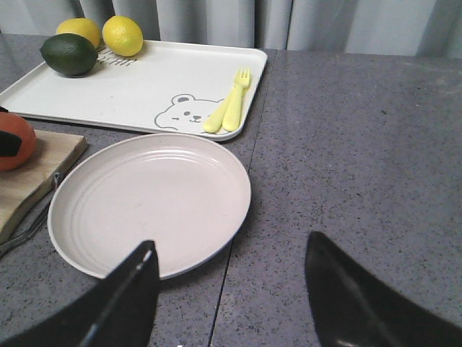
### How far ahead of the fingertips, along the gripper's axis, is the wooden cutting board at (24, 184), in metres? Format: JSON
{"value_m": 0.256}

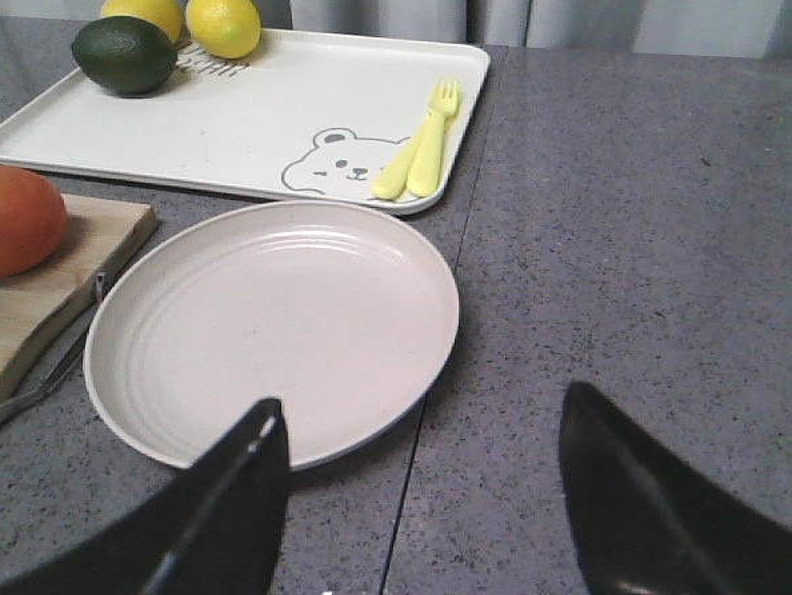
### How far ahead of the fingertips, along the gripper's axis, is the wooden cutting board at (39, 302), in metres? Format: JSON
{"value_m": 0.251}

